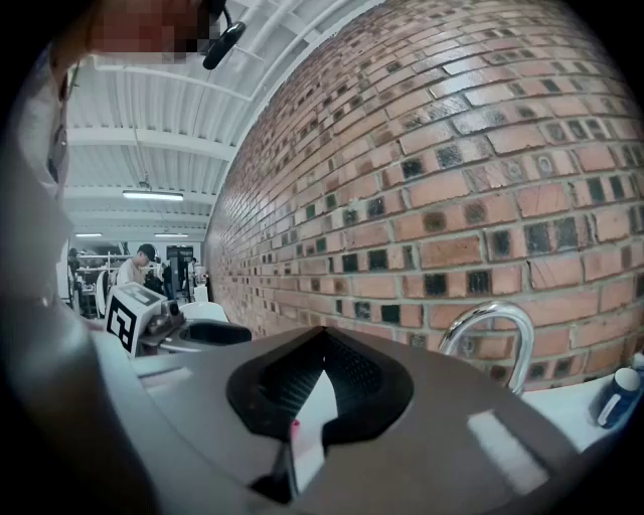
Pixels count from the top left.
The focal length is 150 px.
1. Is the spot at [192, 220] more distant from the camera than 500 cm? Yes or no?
No.
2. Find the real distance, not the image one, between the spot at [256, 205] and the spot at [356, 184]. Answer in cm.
71.1 cm.
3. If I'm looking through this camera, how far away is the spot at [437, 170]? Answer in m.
0.233 m.
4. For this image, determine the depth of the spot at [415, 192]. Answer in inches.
10.6 in.
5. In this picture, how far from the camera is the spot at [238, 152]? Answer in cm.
137.7 cm.
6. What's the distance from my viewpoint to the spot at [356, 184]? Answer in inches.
14.5 in.
